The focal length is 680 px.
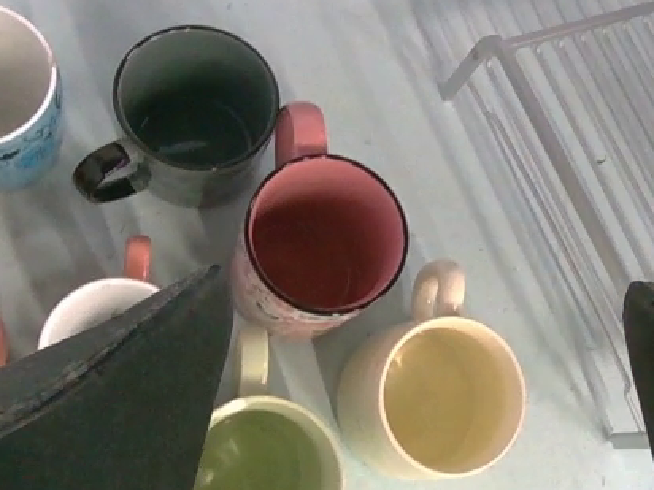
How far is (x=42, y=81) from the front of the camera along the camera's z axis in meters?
0.39

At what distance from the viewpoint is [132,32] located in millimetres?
493

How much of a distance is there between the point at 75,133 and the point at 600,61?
1.402ft

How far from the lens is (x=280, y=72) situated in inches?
20.00

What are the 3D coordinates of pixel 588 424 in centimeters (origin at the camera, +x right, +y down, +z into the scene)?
(19.3, 13.3, 48.6)

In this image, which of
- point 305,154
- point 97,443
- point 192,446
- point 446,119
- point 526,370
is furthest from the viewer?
point 446,119

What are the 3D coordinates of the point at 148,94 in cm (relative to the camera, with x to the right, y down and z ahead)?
(-10.6, -9.2, 43.1)

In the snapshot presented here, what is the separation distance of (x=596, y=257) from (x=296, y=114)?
0.928ft

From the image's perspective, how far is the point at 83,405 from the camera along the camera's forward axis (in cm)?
9.4

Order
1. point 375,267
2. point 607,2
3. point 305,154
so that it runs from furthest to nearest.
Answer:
point 607,2 > point 375,267 > point 305,154

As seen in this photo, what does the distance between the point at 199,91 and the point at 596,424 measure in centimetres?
36.8

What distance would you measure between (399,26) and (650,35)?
0.25 meters

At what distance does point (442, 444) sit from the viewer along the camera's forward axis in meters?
0.43

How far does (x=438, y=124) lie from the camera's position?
523 millimetres

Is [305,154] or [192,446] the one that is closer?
[192,446]

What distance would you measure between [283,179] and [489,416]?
0.627 feet

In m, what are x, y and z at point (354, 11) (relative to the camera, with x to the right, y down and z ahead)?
(0.023, -0.184, 0.534)

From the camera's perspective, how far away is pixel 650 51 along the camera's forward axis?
588mm

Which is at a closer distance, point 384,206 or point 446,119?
point 384,206

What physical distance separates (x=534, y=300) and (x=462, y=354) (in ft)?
0.34

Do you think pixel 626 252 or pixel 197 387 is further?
pixel 626 252

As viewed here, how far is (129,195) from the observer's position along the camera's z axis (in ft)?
1.46

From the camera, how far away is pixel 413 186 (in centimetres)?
50.6
